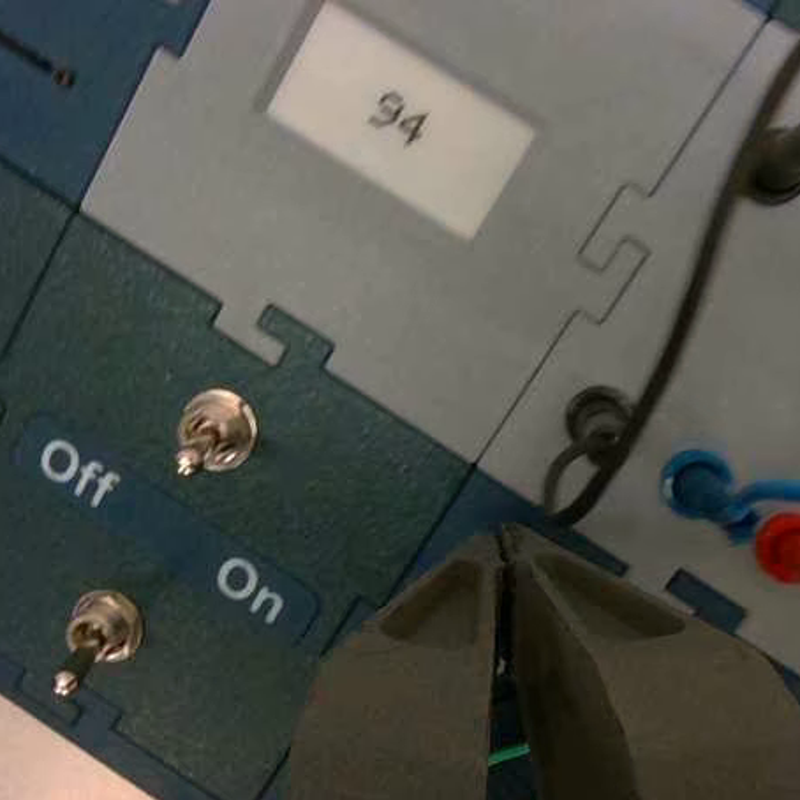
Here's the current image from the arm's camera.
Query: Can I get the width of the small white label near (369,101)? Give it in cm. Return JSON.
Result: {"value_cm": 2.4}
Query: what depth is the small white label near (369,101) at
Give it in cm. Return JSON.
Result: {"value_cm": 14.5}
